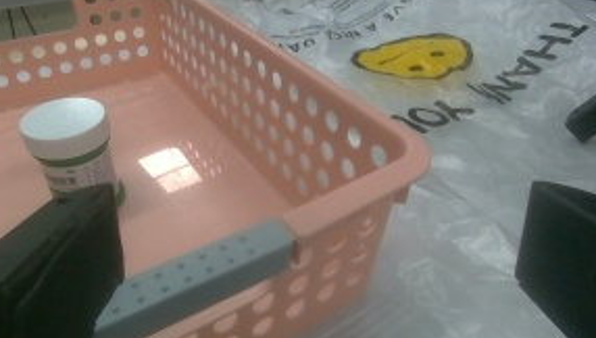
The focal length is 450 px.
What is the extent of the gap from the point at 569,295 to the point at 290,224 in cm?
7.0

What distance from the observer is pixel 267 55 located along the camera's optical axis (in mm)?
231

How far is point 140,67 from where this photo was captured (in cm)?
36.6

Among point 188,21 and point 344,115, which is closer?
point 344,115

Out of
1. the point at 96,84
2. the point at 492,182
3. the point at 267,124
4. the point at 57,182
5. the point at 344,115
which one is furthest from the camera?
the point at 96,84

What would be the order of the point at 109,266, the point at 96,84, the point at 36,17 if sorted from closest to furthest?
the point at 109,266 → the point at 96,84 → the point at 36,17

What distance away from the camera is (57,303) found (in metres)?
0.066

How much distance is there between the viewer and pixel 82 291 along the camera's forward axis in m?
0.074

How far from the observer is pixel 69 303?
0.070 metres

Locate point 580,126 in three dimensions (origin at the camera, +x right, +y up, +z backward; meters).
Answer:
(0.195, 0.030, -0.322)

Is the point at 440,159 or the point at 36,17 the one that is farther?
the point at 36,17

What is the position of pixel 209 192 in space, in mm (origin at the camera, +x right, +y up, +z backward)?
(-52, -14, -264)

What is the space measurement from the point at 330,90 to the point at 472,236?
117 millimetres

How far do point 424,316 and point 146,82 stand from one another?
10.80 inches

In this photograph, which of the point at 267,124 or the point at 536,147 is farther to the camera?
the point at 536,147

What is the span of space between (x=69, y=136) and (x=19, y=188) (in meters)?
0.083

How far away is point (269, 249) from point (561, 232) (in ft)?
0.224

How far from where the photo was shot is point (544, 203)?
86 mm

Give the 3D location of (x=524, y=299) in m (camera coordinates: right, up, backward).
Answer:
(0.106, -0.061, -0.216)

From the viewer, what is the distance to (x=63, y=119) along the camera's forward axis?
0.716 feet

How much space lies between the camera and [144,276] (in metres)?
0.111

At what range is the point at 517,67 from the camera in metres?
0.407

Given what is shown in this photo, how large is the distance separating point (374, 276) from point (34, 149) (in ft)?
0.572
